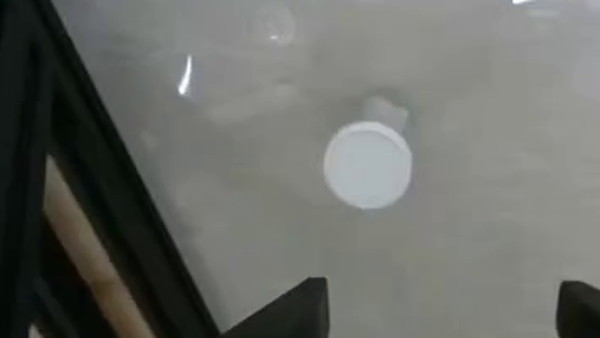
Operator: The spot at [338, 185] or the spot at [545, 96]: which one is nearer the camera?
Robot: The spot at [338, 185].
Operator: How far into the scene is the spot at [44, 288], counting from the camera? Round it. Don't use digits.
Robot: Twenty-six centimetres.
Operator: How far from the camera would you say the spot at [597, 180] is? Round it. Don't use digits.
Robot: Twenty-one centimetres.
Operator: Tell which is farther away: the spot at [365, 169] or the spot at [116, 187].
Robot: The spot at [116, 187].
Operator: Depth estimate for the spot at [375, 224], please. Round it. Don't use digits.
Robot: Twenty-four centimetres.
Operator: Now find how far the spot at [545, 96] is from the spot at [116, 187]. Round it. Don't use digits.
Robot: Eighteen centimetres.
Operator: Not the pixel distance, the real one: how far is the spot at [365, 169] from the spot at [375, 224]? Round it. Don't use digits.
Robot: Eight centimetres.
